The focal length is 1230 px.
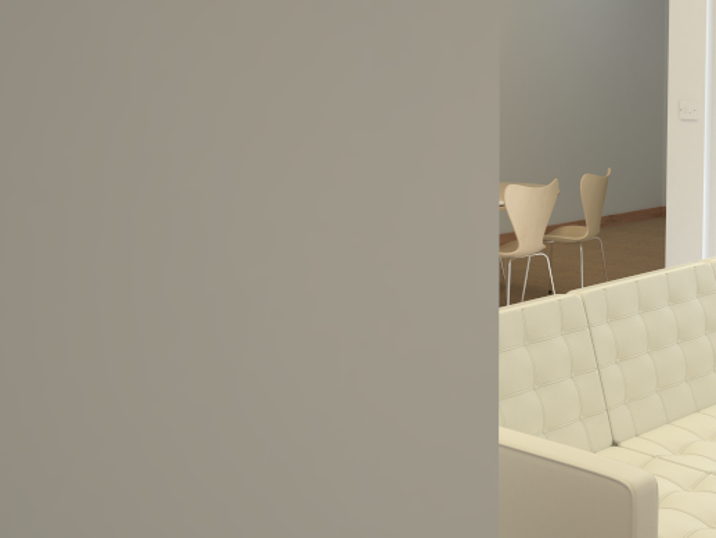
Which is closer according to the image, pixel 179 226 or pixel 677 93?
pixel 179 226

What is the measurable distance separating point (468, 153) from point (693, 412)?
13.8 ft

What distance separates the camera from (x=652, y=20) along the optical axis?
11620 mm

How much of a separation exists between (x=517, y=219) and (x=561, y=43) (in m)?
3.94

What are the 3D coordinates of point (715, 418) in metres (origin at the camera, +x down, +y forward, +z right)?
(0.52, 4.20, 1.23)

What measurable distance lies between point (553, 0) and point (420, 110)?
10750 mm

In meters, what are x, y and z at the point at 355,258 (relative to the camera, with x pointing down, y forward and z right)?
(0.00, 0.23, 0.00)

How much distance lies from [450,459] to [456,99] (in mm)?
73

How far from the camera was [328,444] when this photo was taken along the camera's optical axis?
0.75 ft

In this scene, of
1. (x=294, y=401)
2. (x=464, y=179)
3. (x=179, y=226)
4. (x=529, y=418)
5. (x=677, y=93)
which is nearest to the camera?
(x=179, y=226)

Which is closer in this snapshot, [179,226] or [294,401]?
[179,226]

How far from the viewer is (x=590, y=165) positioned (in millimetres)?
11232

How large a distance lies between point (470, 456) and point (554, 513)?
2.82 meters

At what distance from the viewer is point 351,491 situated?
0.23 meters

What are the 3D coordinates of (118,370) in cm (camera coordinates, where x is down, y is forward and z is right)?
(2, 20, -4)

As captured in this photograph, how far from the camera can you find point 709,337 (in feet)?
14.4

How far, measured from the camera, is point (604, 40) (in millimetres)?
11150

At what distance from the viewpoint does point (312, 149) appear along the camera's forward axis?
0.22 meters

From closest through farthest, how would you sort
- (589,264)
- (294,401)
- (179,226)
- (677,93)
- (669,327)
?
(179,226)
(294,401)
(669,327)
(677,93)
(589,264)

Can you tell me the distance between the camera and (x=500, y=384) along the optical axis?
3.65 metres

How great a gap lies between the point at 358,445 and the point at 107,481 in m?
0.05

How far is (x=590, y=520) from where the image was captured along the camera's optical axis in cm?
290
